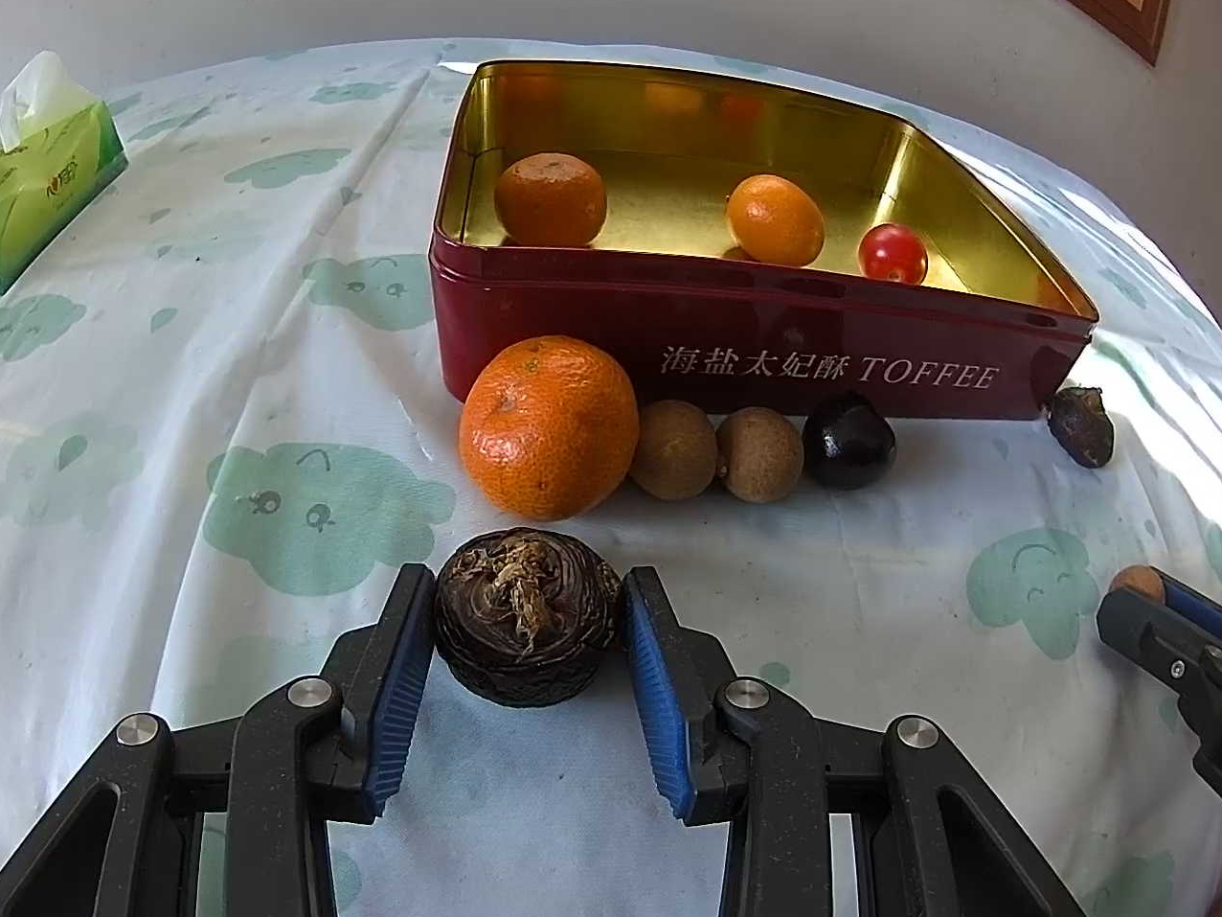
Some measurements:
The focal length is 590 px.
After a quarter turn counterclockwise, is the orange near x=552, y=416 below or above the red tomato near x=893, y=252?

Below

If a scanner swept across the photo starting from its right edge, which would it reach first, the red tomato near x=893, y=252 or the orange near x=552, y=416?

The red tomato

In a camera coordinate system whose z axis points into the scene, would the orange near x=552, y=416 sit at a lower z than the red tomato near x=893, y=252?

Yes

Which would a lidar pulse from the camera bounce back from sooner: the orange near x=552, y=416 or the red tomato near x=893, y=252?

The orange

